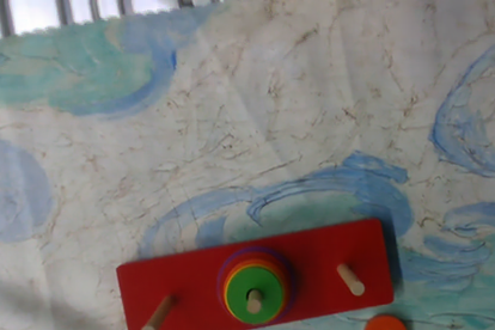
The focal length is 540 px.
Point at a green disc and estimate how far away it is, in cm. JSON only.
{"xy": [255, 279], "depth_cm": 32.6}
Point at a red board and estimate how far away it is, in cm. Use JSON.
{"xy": [178, 275], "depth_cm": 35.8}
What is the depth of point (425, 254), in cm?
37.2
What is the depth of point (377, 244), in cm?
36.0
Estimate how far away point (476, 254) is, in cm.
37.2
